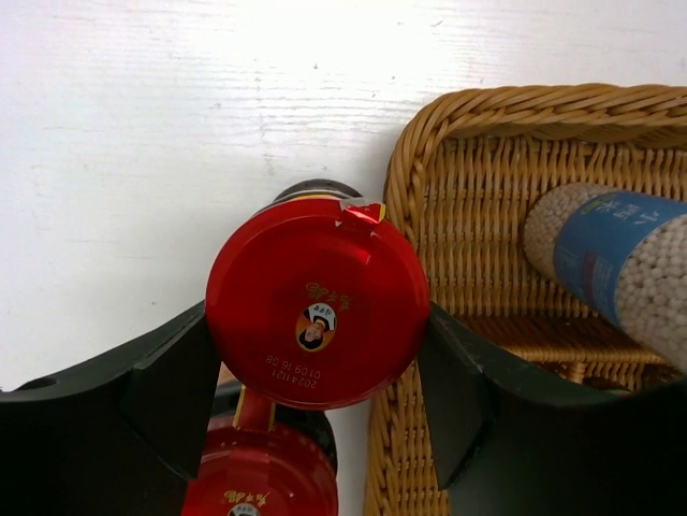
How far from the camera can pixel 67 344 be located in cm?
26.4

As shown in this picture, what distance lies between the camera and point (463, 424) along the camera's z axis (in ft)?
0.28

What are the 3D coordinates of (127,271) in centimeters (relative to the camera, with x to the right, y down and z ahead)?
(-12.6, 0.6, 25.4)

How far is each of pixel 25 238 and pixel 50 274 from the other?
2.5 cm

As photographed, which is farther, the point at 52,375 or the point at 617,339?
the point at 617,339

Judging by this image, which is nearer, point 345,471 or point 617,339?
point 617,339

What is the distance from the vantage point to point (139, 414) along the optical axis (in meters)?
0.08

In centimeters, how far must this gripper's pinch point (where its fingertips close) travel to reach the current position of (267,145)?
12.7

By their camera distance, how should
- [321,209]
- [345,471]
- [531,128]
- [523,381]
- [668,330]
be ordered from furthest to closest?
1. [345,471]
2. [531,128]
3. [668,330]
4. [321,209]
5. [523,381]

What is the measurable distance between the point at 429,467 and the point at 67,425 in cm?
27.8

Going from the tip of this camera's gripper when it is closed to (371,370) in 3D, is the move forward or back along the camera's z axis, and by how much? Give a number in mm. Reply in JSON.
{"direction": "back", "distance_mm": 23}

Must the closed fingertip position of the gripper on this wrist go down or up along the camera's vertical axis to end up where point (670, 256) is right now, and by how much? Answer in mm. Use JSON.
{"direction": "up", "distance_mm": 19}

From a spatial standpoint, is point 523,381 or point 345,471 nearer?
point 523,381

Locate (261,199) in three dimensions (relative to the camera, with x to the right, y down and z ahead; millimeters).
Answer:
(-43, -37, 247)

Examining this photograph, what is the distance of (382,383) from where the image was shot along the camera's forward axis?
0.422ft

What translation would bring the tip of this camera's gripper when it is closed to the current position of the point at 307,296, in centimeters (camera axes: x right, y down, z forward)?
(-0.3, -0.7, -3.0)

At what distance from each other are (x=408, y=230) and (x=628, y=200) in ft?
0.32

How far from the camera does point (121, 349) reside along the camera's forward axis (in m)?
0.10

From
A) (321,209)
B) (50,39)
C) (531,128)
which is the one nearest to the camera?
(321,209)

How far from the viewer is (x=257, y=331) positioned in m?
0.12

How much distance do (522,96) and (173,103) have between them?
0.586ft

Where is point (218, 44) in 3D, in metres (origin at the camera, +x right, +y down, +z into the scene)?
(-0.063, -0.117, 0.226)

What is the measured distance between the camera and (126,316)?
26.1cm

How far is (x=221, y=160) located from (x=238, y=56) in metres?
0.06

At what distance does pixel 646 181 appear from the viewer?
246 mm

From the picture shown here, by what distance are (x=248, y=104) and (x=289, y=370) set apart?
0.17m

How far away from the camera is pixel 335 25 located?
22.5 cm
